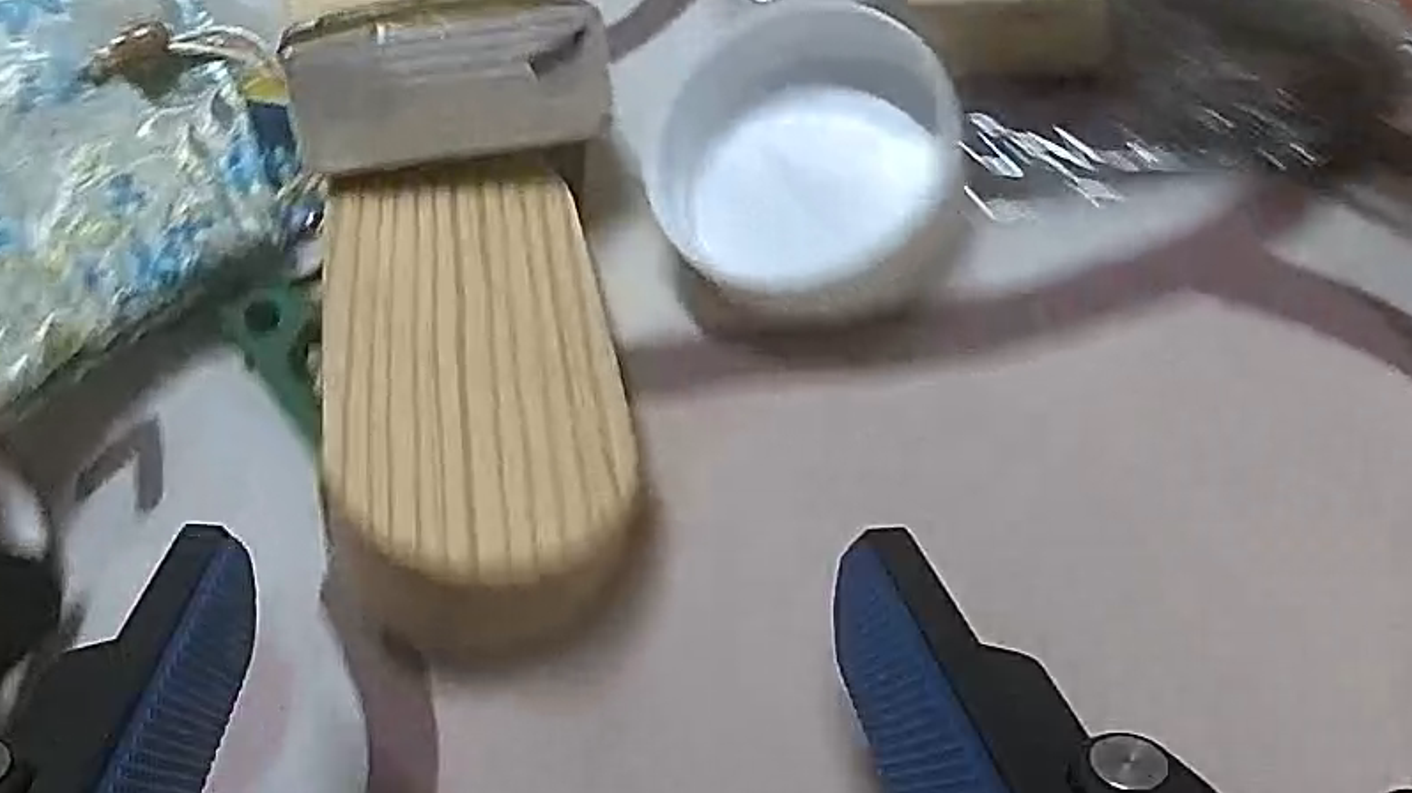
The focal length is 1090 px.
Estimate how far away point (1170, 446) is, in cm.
13.3
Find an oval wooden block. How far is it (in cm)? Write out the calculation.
Position in the image: (475, 402)
Opposite edges: (324, 426), (622, 387)
Span in the image = √((622 - 324)² + (426 - 387)²) = 301 px
Physical span ≈ 4.2 cm
Distance = focal length × physical span / span in the image = 1090 × 4.2 / 301 = 15.2 cm
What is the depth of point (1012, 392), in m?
0.15
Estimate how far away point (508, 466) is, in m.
0.14
